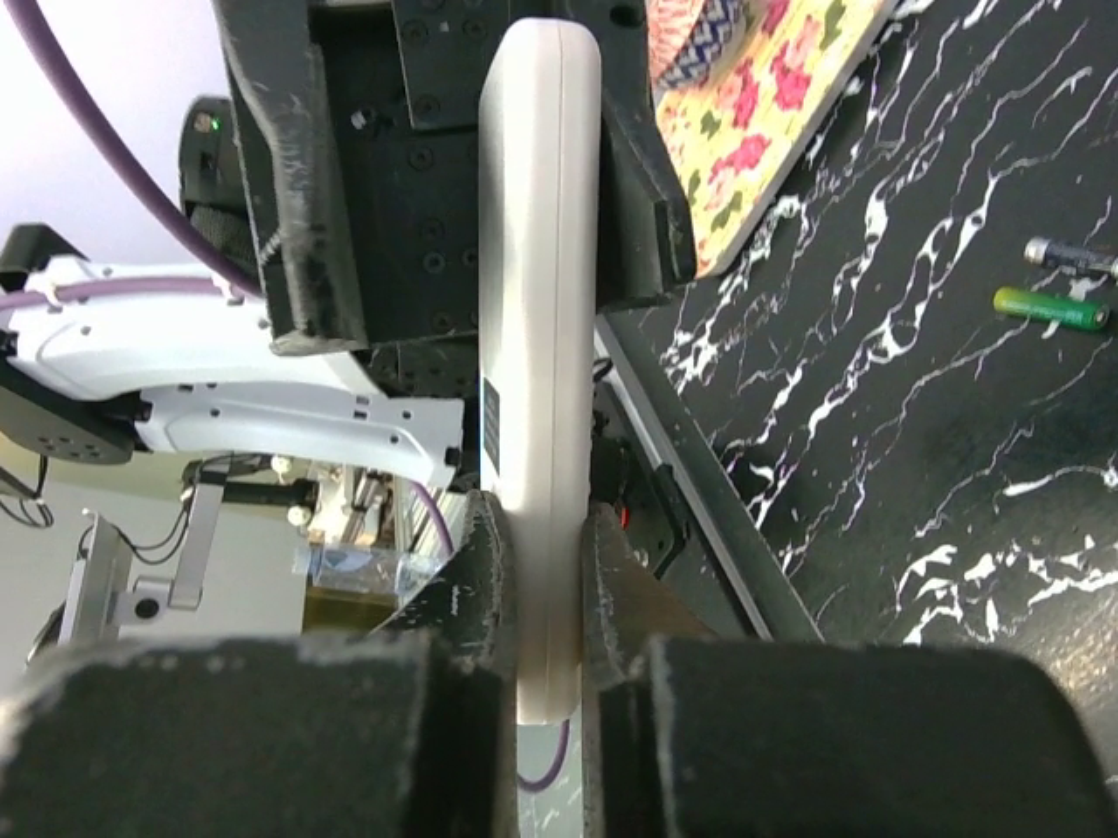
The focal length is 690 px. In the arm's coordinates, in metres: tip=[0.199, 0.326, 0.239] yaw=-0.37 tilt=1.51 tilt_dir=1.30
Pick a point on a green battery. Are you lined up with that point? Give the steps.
Green battery: at (1010, 301)
Going straight down, the gripper lands at: (1115, 648)
Offset right in the picture ≈ 0.026 m (measured parallel to the ground, though from here the point appears left of the landing spot)
Offset up in the picture ≈ 0.140 m
Picture right, in the arm's axes = (cos(yaw), sin(yaw)) = (cos(-0.37), sin(-0.37)) = (0.932, -0.362)
Picture up, in the arm's axes = (-sin(yaw), cos(yaw)) = (0.362, 0.932)
Move = offset right · picture right + offset up · picture up = 0.026 · (0.932, -0.362) + 0.140 · (0.362, 0.932) = (0.075, 0.121) m
Target = tip + move = (0.199, 0.326) + (0.075, 0.121) = (0.274, 0.447) m
Length of the move = √(0.075² + 0.121²) = 0.142 m
Lined up (within 0.02 m)? 0.142 ≥ 0.02, so no
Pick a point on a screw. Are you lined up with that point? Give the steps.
Screw: at (413, 34)
Going straight down, the gripper lands at: (1115, 648)
Offset right in the picture ≈ 0.028 m (measured parallel to the ground, though from here the point appears left of the landing spot)
Offset up in the picture ≈ 0.102 m
Picture right, in the arm's axes = (cos(yaw), sin(yaw)) = (cos(-0.37), sin(-0.37)) = (0.932, -0.362)
Picture up, in the arm's axes = (-sin(yaw), cos(yaw)) = (0.362, 0.932)
Move = offset right · picture right + offset up · picture up = 0.028 · (0.932, -0.362) + 0.102 · (0.362, 0.932) = (0.063, 0.085) m
Target = tip + move = (0.199, 0.326) + (0.063, 0.085) = (0.262, 0.411) m
Length of the move = √(0.063² + 0.085²) = 0.106 m
Lined up (within 0.02 m)? 0.106 ≥ 0.02, so no
